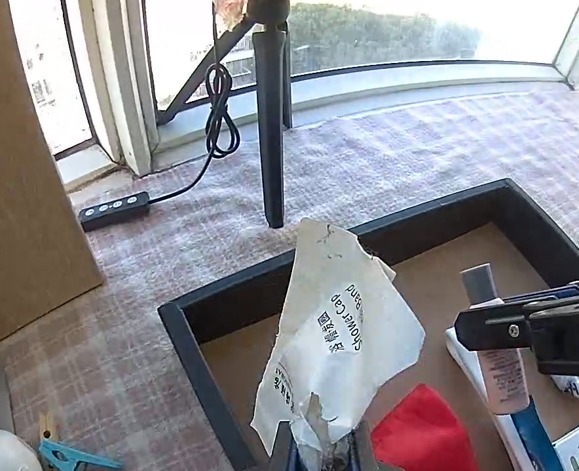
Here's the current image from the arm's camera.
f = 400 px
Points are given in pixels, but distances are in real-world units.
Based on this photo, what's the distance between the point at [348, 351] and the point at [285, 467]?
That's roughly 3.3 cm.
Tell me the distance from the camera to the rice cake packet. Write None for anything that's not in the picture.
None
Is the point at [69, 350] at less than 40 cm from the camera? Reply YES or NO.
YES
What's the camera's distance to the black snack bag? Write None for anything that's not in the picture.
None
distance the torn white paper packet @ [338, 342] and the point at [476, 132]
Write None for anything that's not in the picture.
About 44.7 cm apart.
